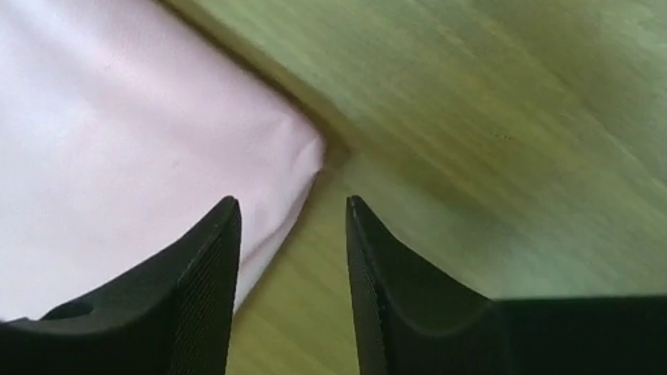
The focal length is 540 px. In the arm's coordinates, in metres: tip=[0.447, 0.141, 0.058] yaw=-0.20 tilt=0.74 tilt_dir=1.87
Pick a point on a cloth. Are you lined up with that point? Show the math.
Cloth: at (57, 127)
Where the gripper would land, going straight down: (344, 165)
Gap right in the image ≈ -0.104 m
Gap up in the image ≈ 0.011 m
Image right, in the arm's axes = (cos(yaw), sin(yaw)) = (cos(-0.20), sin(-0.20)) = (0.980, -0.199)
Image up, in the arm's axes = (-sin(yaw), cos(yaw)) = (0.199, 0.980)
Move = gap right × image right + gap up × image up = -0.104 × (0.980, -0.199) + 0.011 × (0.199, 0.980) = (-0.100, 0.031) m
New position = tip + move = (0.447, 0.141) + (-0.100, 0.031) = (0.347, 0.172) m
Distance to move = √((-0.100)² + 0.031²) = 0.105 m
Lined up (within 0.02 m)? 0.105 ≥ 0.02, so no
